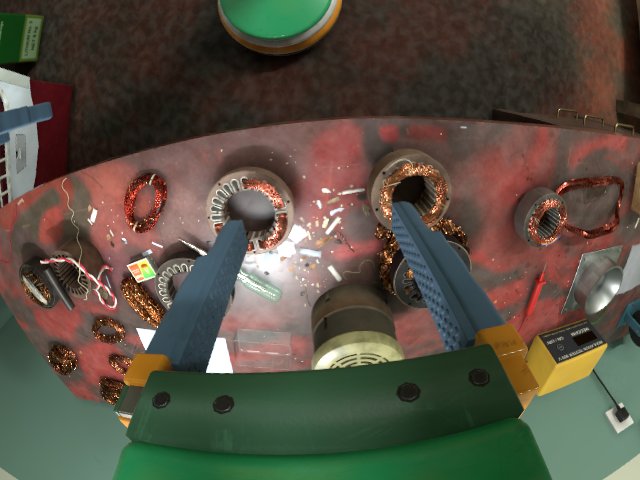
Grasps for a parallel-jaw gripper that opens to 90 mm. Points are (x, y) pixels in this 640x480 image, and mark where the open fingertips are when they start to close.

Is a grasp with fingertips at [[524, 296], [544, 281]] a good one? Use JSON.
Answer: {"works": true}

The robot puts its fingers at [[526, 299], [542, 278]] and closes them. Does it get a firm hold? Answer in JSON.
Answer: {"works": false, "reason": "slips"}

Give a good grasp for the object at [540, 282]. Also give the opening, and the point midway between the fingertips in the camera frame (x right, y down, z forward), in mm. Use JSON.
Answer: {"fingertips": [[524, 292], [544, 286]], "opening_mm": 57, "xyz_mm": [453, 104, 537]}

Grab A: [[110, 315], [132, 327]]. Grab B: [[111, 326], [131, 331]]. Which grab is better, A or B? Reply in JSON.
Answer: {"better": "B", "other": "misses"}

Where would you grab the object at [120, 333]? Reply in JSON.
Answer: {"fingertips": [[92, 316], [117, 343]]}

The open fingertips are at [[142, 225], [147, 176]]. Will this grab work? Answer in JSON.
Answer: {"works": false, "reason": "too_narrow"}

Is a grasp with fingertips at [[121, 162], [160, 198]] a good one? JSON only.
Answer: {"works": false, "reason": "finger_hits_object"}

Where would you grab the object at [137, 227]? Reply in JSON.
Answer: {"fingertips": [[124, 185], [165, 219]]}

